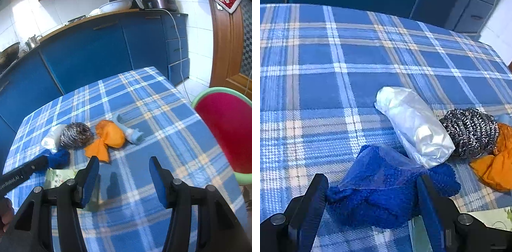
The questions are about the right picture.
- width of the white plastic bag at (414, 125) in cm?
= 3.1
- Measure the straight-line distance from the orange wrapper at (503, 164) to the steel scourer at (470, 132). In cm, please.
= 5.8
